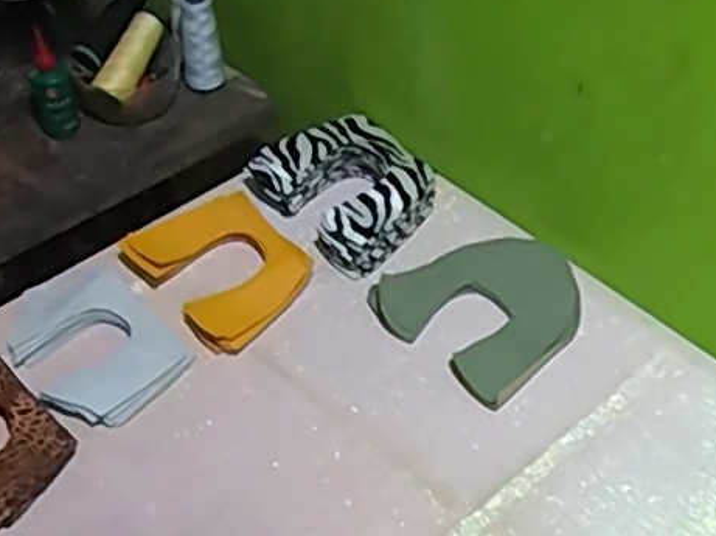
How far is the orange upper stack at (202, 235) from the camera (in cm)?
82.7
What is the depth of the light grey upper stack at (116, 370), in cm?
77.7
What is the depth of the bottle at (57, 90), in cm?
97.0
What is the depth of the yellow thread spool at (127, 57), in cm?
99.2
